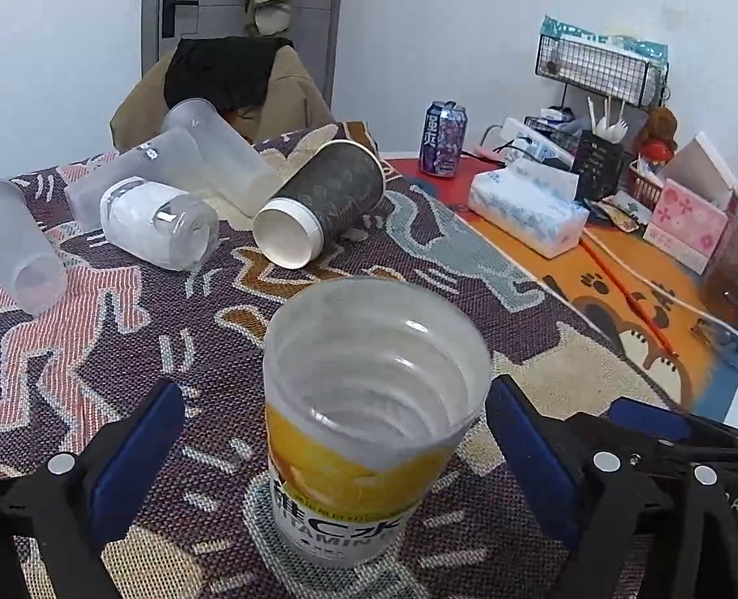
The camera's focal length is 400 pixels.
### Which lies at the greater depth: the point at (187,468) or the point at (522,186)?
The point at (522,186).

### Which of the point at (512,583) and the point at (246,270) is at the front, depth-wise?
The point at (512,583).

### From where the camera stands, is the point at (229,140) or the point at (448,45) closer?
The point at (229,140).

### Between the point at (448,45) and the point at (15,336), what's the distance?
1.349 m.

### distance from camera to the point at (15,336)?
0.227 m.

### Based on this photo, what's the distance between the point at (229,140) and the point at (522,186)?
0.368 m.

